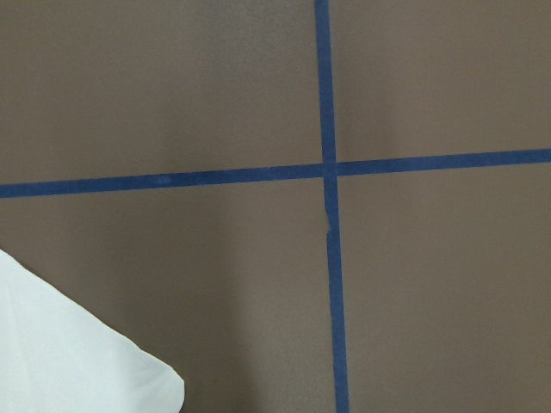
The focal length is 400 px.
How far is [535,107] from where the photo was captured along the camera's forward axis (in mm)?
287

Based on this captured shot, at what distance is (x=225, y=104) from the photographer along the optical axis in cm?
28.6

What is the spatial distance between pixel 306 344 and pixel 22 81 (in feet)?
0.93

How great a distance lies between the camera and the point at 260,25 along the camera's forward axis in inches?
11.17

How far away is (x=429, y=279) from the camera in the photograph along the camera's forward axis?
29.3cm

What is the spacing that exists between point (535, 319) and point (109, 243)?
0.32 m

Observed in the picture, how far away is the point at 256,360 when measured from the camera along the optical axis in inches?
11.65

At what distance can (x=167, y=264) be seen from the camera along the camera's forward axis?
292 millimetres

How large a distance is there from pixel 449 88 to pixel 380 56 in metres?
0.06

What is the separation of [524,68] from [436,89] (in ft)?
0.22

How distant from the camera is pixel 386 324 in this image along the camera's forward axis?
11.60 inches

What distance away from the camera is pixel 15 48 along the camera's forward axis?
11.20 inches

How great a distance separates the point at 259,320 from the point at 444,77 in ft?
0.73

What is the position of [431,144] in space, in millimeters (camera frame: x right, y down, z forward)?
(112, -44, 288)

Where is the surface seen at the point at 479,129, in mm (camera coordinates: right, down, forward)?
(147, -55, 287)

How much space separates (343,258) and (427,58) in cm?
15.6

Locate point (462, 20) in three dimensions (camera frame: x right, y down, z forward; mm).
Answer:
(133, -132, 283)

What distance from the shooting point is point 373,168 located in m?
0.29
